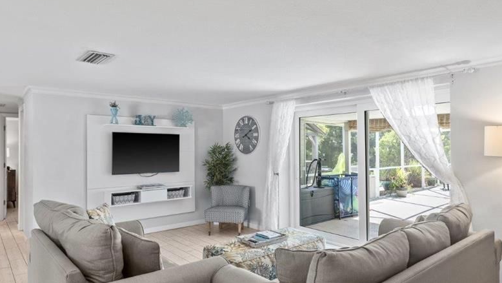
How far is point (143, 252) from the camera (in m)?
2.01
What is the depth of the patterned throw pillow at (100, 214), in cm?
315.6
